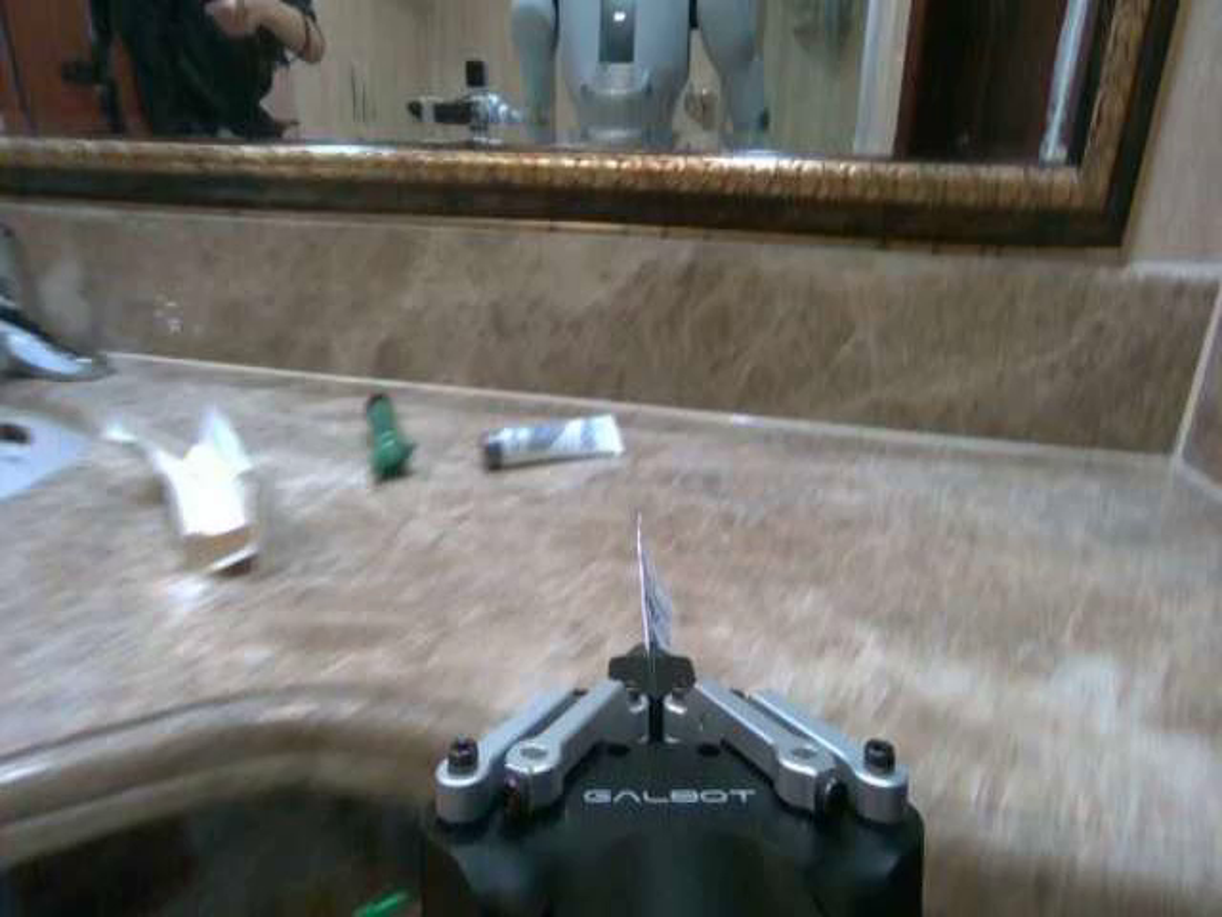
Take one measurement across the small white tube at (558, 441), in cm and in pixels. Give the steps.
Physical span ≈ 11.5 cm
Edges: (484, 450), (619, 434)
Span in pixels = √((619 - 484)² + (450 - 434)²) = 136 px
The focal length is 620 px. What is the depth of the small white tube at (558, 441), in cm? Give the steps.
Distance from the camera = focal length × physical span / span in pixels = 620 × 11.5 / 136 = 52.4 cm
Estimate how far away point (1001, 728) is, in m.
0.28
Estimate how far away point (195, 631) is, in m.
0.32
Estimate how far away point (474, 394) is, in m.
0.64
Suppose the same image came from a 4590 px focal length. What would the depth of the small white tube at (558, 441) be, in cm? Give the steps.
Distance from the camera = focal length × physical span / span in pixels = 4590 × 11.5 / 136 = 388.1 cm
